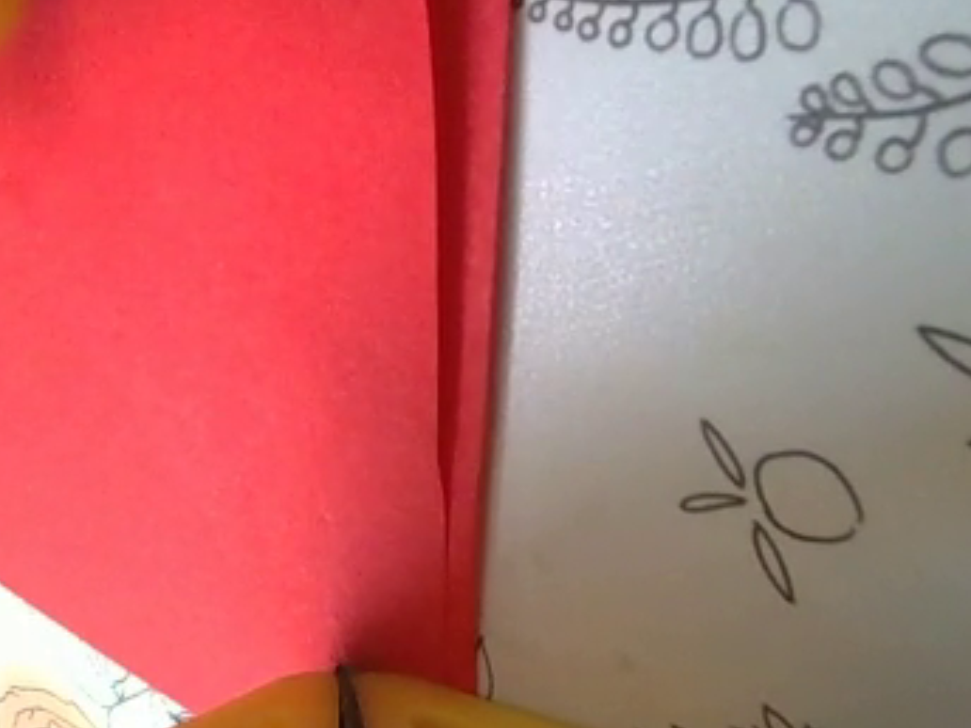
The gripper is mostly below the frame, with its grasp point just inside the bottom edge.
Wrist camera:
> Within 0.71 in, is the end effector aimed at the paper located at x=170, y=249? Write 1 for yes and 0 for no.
0
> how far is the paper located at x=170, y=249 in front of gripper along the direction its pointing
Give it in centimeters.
1.0
